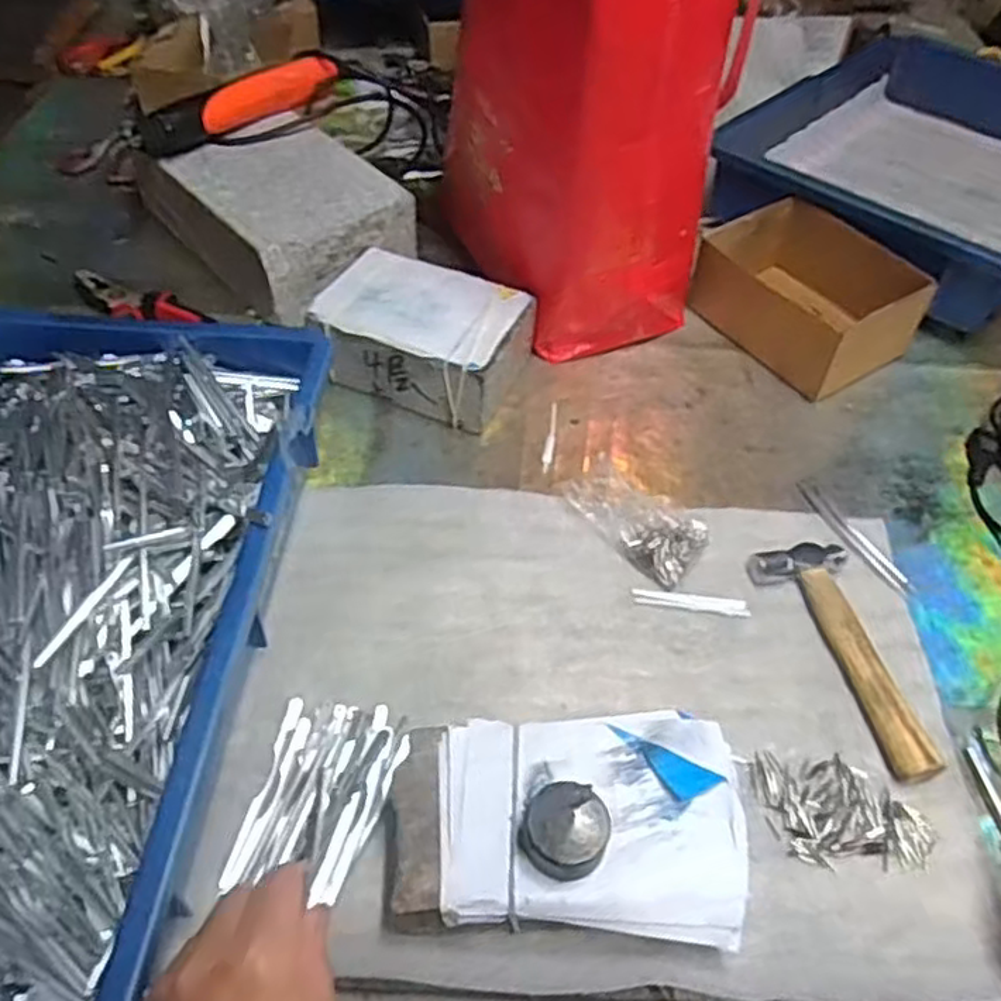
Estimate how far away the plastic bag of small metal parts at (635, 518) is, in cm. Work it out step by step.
Opposite edges: (568, 481), (689, 571)
Physical size parallel to the image plane ≈ 10.1 cm
Size in pixels = √((689 − 568)² + (571 − 481)²) = 151 px
Focal length ≈ 850 px
Distance = focal length × physical size / size in pixels = 850 × 10.1 / 151 = 56.9 cm
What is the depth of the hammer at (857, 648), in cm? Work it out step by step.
Opposite edges: (776, 549), (938, 773)
Physical size parallel to the image plane ≈ 16.5 cm
Size in pixels = √((938 − 776)² + (773 − 549)²) = 276 px
Distance = focal length × physical size / size in pixels = 850 × 16.5 / 276 = 50.8 cm
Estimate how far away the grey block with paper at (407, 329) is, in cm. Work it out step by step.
Opposite edges: (318, 294), (518, 371)
Physical size parallel to the image plane ≈ 16.6 cm
Size in pixels = √((518 − 318)² + (371 − 294)²) = 214 px
Distance = focal length × physical size / size in pixels = 850 × 16.6 / 214 = 65.9 cm
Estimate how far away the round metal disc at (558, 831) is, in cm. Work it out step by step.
Opposite edges: (562, 780), (562, 881)
Physical size parallel to the image plane ≈ 4.7 cm
Size in pixels = 881 − 780 = 101 px
Distance = focal length × physical size / size in pixels = 850 × 4.7 / 101 = 39.6 cm
